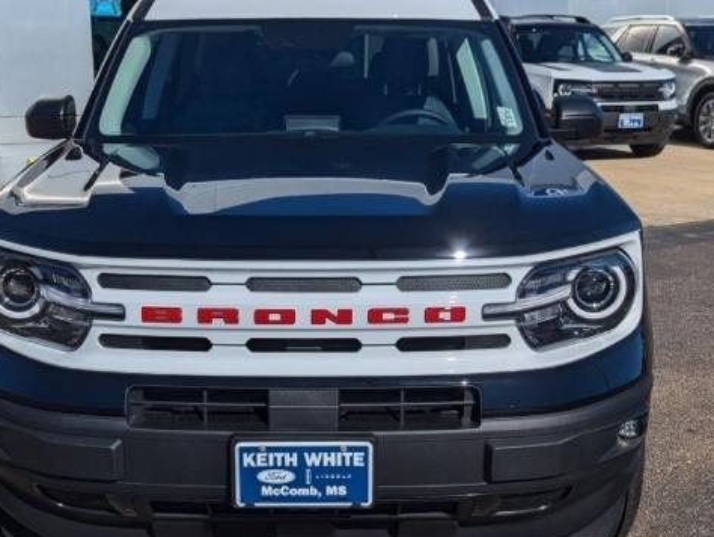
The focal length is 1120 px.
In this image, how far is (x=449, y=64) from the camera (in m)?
4.39

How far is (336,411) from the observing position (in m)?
2.73

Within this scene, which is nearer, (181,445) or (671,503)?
(181,445)

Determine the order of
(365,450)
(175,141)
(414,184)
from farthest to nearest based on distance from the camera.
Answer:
(175,141) > (414,184) > (365,450)

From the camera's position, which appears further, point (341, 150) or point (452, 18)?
point (452, 18)

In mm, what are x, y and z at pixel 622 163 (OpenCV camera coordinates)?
(3328, -1311, 14219)

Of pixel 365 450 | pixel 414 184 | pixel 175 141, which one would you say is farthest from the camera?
pixel 175 141

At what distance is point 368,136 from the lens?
3973 millimetres

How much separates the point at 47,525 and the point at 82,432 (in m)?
0.39

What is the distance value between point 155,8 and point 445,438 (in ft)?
8.27

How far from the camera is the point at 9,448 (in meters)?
2.85

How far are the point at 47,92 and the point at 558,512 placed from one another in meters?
11.7

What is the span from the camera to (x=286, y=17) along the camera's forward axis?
4.41 m

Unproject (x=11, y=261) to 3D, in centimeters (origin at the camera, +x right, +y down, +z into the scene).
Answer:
(-92, -2, 294)

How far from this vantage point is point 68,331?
286cm

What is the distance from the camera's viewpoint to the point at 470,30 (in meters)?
4.49

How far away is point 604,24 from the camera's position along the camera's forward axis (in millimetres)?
19223

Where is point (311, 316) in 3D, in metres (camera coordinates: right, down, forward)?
(-0.11, 0.12, 2.77)

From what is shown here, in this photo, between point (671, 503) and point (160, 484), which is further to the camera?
point (671, 503)

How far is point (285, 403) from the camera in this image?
8.95ft

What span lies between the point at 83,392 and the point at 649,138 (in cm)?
1241

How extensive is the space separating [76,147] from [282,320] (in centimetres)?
156

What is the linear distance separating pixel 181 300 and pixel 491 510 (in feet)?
3.17
